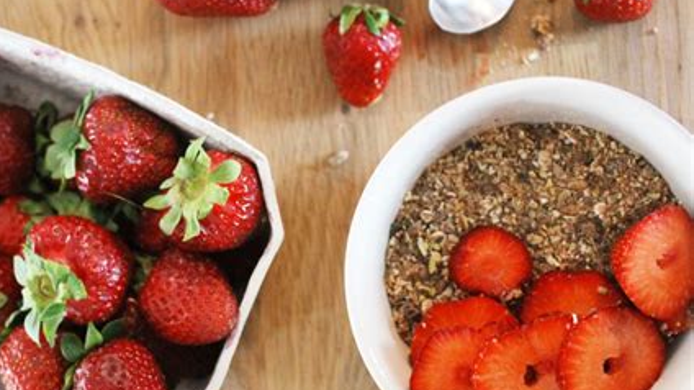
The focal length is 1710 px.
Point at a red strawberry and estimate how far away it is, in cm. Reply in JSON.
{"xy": [112, 149], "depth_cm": 57.2}
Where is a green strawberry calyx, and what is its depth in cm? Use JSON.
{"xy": [193, 190], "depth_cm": 56.4}
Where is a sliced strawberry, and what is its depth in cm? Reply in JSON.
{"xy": [609, 364], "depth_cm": 57.6}
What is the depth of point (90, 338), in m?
0.575
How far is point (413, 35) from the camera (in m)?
0.617
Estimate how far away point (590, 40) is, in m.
0.615
